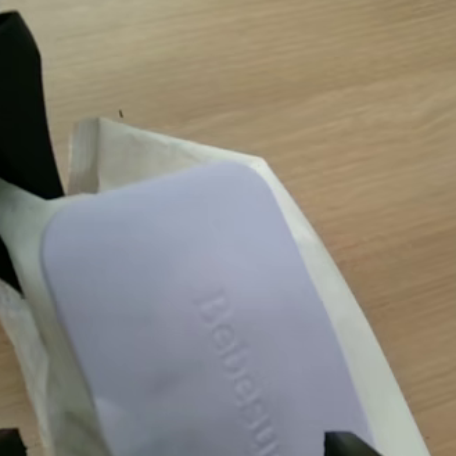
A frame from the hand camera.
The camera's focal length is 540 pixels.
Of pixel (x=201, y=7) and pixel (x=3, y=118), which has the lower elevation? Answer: pixel (x=201, y=7)
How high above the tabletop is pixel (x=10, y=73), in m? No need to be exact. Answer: 0.11 m
